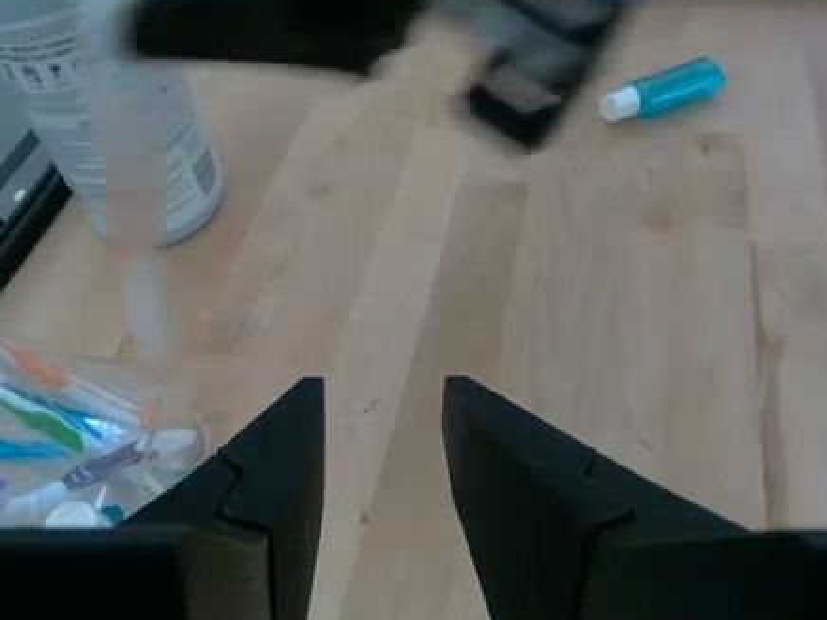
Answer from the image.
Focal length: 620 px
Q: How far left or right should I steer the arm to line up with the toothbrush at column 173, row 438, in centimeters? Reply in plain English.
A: Centering the tool tip on the toothbrush at column 173, row 438 calls for a sideways translation of 9.5 cm left.
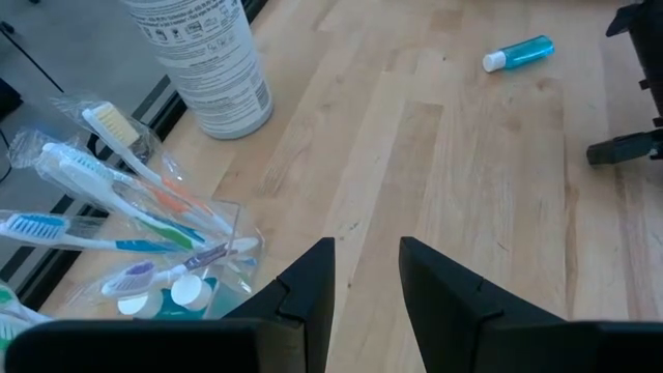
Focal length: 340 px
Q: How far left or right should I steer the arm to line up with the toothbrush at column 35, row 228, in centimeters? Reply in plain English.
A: Centering the tool tip on the toothbrush at column 35, row 228 calls for a sideways translation of 19.5 cm left.
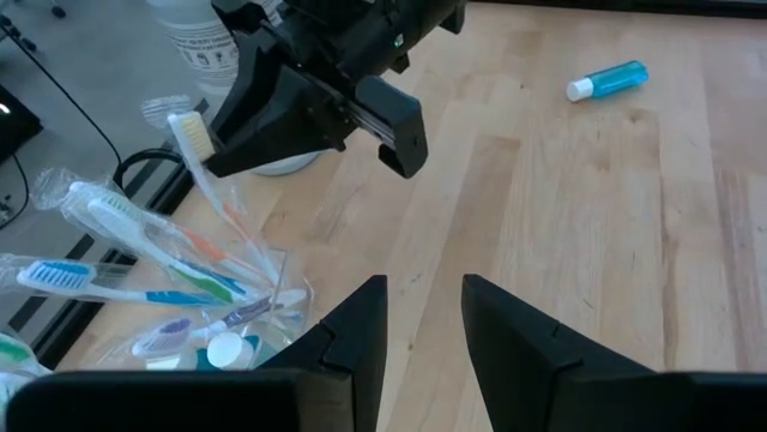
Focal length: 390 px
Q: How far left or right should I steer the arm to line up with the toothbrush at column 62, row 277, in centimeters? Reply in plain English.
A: Centering the tool tip on the toothbrush at column 62, row 277 calls for a sideways translation of 19.0 cm left.
